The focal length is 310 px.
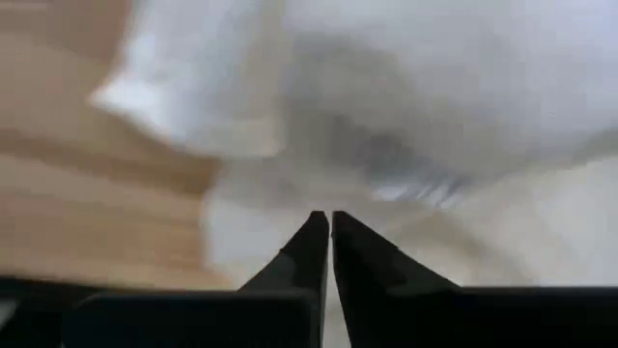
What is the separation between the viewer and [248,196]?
14.4cm

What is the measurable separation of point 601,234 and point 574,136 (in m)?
0.100

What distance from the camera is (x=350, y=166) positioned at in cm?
14.7

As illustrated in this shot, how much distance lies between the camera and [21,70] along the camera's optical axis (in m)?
0.102

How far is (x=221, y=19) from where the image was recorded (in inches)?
4.18

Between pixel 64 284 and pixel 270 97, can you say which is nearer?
pixel 270 97

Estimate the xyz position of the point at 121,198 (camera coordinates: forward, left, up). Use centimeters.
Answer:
(13.2, 7.9, -1.1)

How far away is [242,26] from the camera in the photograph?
0.109m

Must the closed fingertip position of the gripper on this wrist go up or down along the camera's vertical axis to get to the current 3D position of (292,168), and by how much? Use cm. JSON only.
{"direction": "up", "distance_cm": 2.0}

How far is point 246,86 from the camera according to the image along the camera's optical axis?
4.71 inches

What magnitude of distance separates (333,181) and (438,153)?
5.4 cm

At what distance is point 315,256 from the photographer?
7.2cm

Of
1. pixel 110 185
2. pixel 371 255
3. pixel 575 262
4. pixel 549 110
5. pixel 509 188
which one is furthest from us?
pixel 575 262

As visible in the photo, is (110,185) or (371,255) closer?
(371,255)

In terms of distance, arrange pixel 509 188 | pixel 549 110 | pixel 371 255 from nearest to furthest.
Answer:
1. pixel 371 255
2. pixel 549 110
3. pixel 509 188

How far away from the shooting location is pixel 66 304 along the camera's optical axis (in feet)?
0.503

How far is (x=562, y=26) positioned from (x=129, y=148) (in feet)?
0.617

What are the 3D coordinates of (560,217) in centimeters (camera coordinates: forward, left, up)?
(19.9, -16.2, -3.0)

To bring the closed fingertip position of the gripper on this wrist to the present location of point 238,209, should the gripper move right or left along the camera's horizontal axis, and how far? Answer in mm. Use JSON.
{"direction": "left", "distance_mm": 43}

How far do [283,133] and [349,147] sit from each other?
1.21 inches

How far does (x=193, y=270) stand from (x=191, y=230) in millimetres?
26

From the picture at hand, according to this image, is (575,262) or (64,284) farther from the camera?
(575,262)

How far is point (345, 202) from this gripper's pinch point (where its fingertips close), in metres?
0.049

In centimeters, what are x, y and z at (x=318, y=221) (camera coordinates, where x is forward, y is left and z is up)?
(9.4, -0.3, -1.5)

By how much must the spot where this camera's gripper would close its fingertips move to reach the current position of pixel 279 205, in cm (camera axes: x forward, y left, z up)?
(4.1, 2.4, 0.3)

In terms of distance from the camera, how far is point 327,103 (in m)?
0.130

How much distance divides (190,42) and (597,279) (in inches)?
12.93
